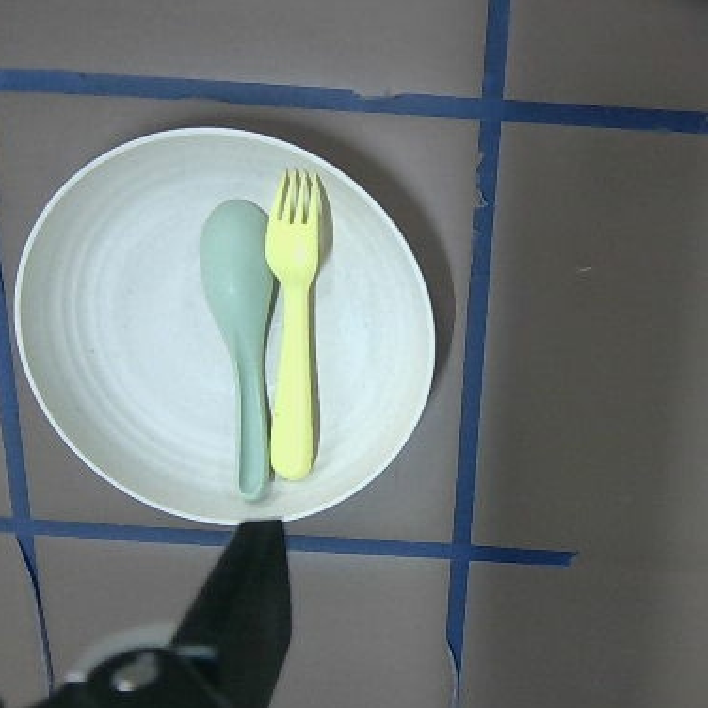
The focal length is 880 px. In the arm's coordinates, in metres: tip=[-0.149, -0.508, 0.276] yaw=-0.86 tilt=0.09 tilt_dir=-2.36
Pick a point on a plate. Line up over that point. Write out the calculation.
Plate: pixel (121, 347)
Where the gripper would land: (518, 237)
Offset right in the picture ≈ -0.197 m
Offset up in the picture ≈ -0.052 m
Picture right, in the arm's axes = (cos(yaw), sin(yaw)) = (cos(-0.86), sin(-0.86)) = (0.652, -0.758)
Picture up, in the arm's axes = (-sin(yaw), cos(yaw)) = (0.758, 0.652)
Move = offset right * picture right + offset up * picture up = -0.197 * (0.652, -0.758) + (-0.052) * (0.758, 0.652) = (-0.168, 0.115) m
New position = tip + move = (-0.149, -0.508) + (-0.168, 0.115) = (-0.317, -0.393) m
Length of the move = sqrt((-0.168)^2 + 0.115^2) = 0.204 m
Lined up before the move (within 0.02 m)? 0.204 >= 0.02, so no
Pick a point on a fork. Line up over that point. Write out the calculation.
Fork: pixel (292, 234)
Where the gripper would land: (518, 237)
Offset right in the picture ≈ -0.104 m
Offset up in the picture ≈ 0.006 m
Picture right, in the arm's axes = (cos(yaw), sin(yaw)) = (cos(-0.86), sin(-0.86)) = (0.652, -0.758)
Picture up, in the arm's axes = (-sin(yaw), cos(yaw)) = (0.758, 0.652)
Move = offset right * picture right + offset up * picture up = -0.104 * (0.652, -0.758) + 0.006 * (0.758, 0.652) = (-0.063, 0.083) m
New position = tip + move = (-0.149, -0.508) + (-0.063, 0.083) = (-0.212, -0.425) m
Length of the move = sqrt((-0.063)^2 + 0.083^2) = 0.104 m
Lined up before the move (within 0.02 m)? 0.104 >= 0.02, so no
